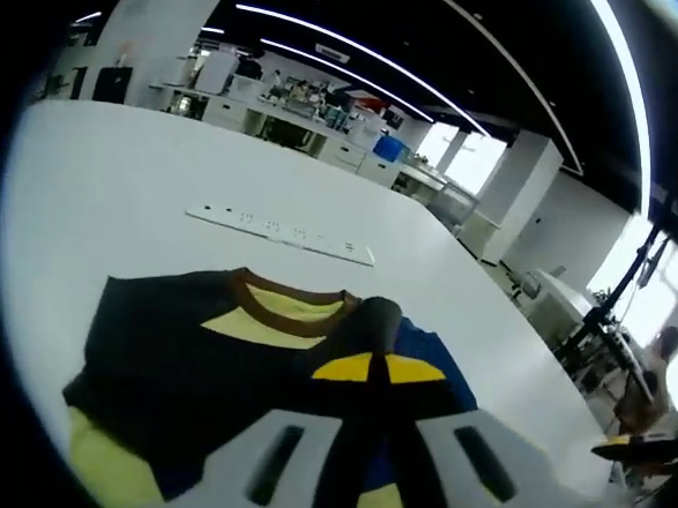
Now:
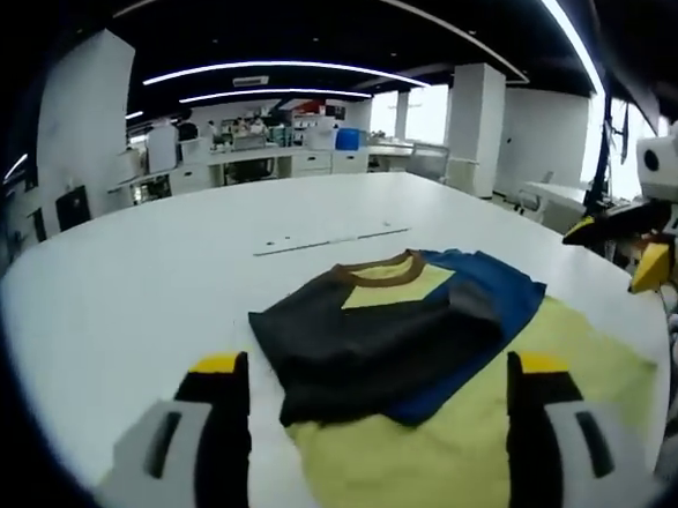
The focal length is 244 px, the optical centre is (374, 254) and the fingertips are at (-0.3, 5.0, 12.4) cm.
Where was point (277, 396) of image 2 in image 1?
[78, 371]
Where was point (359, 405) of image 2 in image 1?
[127, 441]
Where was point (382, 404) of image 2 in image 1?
[152, 459]
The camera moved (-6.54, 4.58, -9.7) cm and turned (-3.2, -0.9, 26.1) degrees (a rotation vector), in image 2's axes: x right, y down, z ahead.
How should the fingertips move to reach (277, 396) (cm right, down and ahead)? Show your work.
Match in image 1: (78, 371)
Lens distortion: too large to triangulate
Depth ≈ 15.9 cm
Right of the camera ≈ -7.7 cm
Down from the camera ≈ 11.3 cm
From the fingertips = (right, down, depth) - fingertips = (-7.7, 11.3, 15.9) - (-0.3, 5.0, 12.4) = (-7.4, 6.3, 3.5) cm
Would closing now pinch that exact spot? no
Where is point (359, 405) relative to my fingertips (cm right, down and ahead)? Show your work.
Match in image 1: (127, 441)
Lens distortion: too large to triangulate
Depth ≈ 15.1 cm
Right of the camera ≈ -1.1 cm
Down from the camera ≈ 10.9 cm
From the fingertips = (right, down, depth) - fingertips = (-1.1, 10.9, 15.1) - (-0.3, 5.0, 12.4) = (-0.8, 5.9, 2.7) cm
Would closing now pinch that exact spot? no
